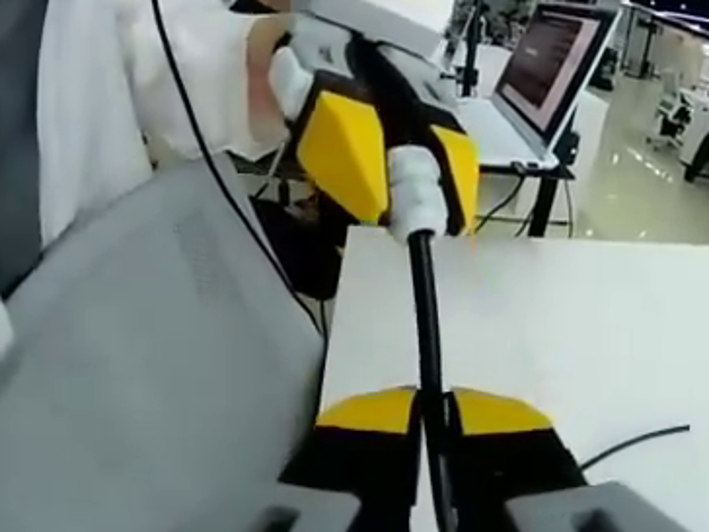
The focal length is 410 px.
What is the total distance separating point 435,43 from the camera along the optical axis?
0.635ft

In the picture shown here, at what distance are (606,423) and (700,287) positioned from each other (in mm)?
371

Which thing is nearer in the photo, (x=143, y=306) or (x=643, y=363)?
(x=143, y=306)

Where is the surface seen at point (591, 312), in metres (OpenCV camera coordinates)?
(0.310, 0.072, 0.481)

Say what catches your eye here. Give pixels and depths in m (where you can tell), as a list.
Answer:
- cable (423,310)
- gland (415,203): 0.116 m

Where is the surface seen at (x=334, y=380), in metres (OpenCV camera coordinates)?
(-0.024, 0.118, 0.412)

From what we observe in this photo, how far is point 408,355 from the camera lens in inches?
17.28

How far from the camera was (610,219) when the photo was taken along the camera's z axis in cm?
218.1

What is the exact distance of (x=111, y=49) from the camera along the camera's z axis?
219 millimetres

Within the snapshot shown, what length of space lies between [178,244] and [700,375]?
57.9 cm

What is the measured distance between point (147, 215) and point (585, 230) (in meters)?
2.35

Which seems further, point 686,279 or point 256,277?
point 686,279

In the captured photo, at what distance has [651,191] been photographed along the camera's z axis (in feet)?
8.31

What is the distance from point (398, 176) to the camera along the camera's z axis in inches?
4.79

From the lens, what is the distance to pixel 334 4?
0.17 metres

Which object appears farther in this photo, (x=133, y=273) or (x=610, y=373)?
(x=610, y=373)

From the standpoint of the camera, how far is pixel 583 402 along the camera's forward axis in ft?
1.21

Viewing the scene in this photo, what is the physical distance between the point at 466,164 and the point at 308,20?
113mm
